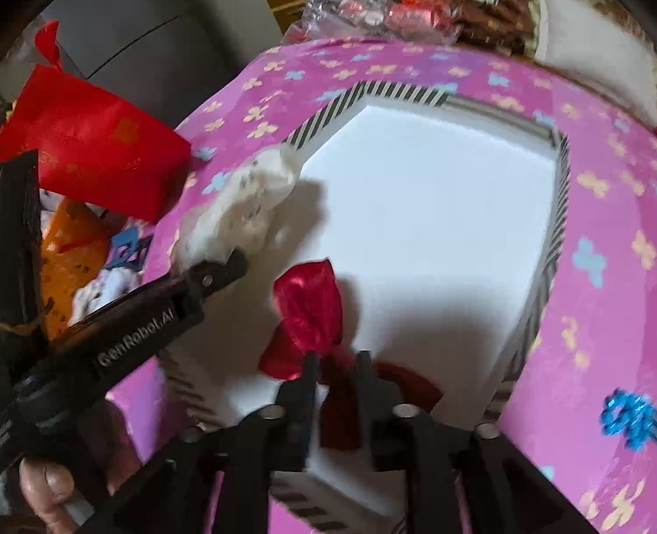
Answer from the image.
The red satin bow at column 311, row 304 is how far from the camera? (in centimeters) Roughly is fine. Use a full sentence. The range from the camera to the red satin bow at column 311, row 304 is 14 cm.
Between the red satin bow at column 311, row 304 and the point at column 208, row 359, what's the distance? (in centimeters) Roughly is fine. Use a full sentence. The distance of the red satin bow at column 311, row 304 from the point at column 208, row 359 is about 10 cm.
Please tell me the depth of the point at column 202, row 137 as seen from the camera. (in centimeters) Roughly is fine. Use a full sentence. The point at column 202, row 137 sits 38 cm from the camera.
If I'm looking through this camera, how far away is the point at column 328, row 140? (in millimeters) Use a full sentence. Measured from the camera, the point at column 328, row 140 is 259 mm away.
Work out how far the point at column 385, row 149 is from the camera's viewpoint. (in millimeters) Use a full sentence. The distance from the camera to the point at column 385, row 149 is 231 mm.
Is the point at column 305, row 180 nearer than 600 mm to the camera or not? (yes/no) yes
